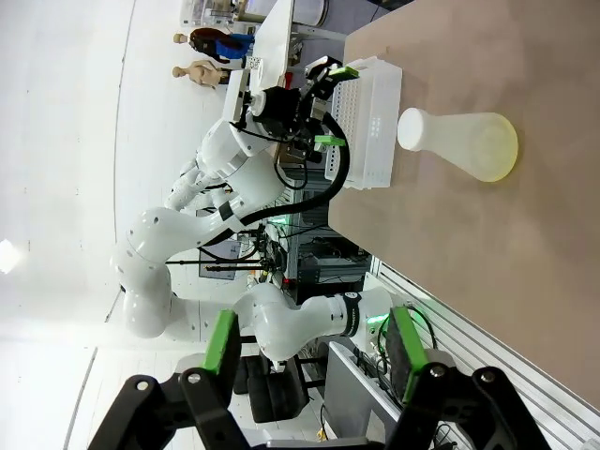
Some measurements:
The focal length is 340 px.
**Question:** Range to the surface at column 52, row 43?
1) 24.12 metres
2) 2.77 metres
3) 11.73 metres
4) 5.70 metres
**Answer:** 2)

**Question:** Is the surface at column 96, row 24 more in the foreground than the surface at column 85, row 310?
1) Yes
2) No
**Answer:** 1)

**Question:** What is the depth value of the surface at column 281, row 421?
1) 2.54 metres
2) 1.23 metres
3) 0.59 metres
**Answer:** 1)

